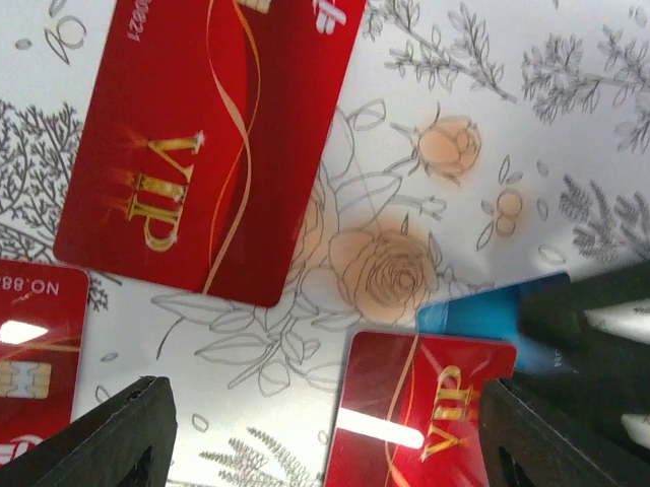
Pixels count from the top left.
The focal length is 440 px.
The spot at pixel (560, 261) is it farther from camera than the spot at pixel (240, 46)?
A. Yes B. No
A.
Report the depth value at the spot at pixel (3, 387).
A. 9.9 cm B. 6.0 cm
A.
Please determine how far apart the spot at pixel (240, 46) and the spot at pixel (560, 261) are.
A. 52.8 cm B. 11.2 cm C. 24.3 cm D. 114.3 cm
B.
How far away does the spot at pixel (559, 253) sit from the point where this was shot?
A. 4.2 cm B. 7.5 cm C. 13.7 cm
C.
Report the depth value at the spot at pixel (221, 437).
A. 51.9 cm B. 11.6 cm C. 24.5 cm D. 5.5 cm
B.
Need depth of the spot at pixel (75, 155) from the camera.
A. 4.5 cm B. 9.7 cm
B.
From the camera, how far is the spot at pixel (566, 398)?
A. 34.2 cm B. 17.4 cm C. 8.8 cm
C.
